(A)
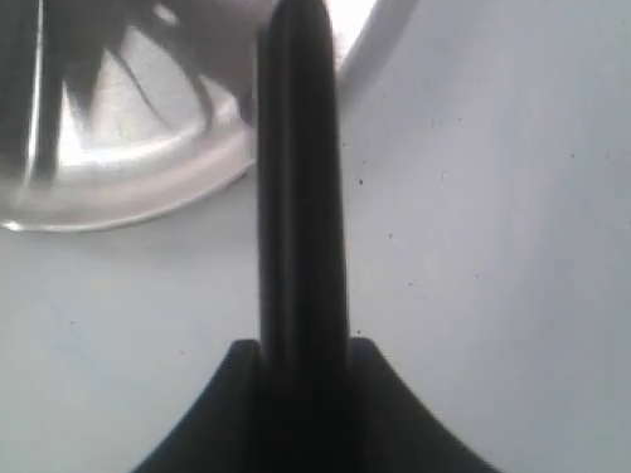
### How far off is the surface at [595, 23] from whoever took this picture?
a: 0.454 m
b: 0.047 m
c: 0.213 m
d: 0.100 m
c

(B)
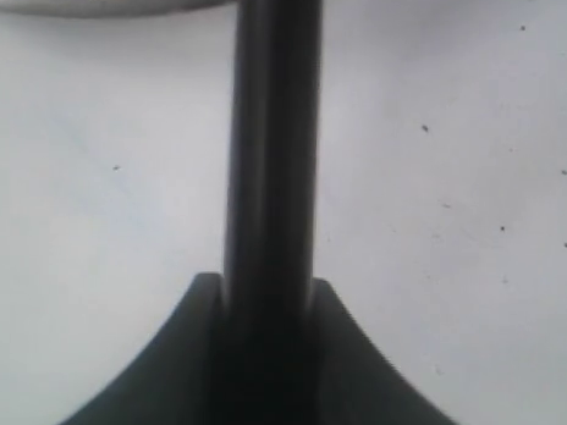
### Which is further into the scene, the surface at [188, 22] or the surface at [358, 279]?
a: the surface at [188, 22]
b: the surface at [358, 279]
b

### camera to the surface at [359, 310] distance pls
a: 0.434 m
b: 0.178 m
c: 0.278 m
b

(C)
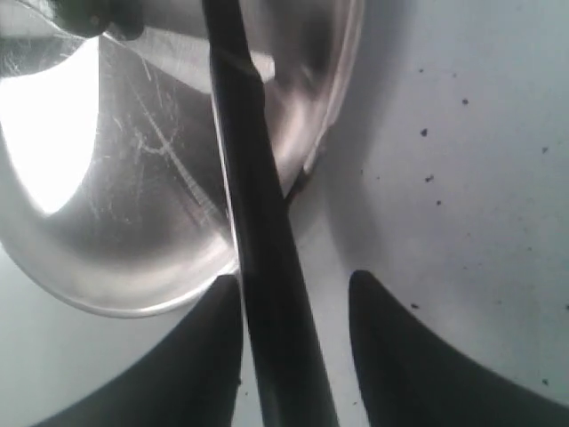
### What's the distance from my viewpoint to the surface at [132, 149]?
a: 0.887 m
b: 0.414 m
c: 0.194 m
c

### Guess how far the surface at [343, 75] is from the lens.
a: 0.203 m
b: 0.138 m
b

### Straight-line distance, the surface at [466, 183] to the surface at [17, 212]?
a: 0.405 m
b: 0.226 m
b

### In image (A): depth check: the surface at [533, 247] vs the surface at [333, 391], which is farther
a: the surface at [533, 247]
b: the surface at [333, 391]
a

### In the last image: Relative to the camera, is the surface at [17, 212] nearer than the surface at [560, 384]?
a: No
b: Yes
a

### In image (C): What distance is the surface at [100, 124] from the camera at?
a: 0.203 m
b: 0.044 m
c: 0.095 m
a

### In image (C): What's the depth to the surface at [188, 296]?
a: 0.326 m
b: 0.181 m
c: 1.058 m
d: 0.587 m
b

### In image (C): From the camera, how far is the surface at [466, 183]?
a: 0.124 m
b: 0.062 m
a

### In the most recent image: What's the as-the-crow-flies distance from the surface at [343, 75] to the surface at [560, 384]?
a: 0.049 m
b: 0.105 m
b

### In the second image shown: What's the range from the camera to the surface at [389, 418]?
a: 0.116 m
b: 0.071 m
b

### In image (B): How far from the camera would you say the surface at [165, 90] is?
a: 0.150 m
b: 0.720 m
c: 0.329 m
a

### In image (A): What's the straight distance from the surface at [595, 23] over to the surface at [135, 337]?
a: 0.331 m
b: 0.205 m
b

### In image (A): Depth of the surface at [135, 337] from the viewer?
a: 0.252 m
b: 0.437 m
a

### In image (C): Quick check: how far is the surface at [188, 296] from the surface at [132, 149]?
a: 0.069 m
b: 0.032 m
a

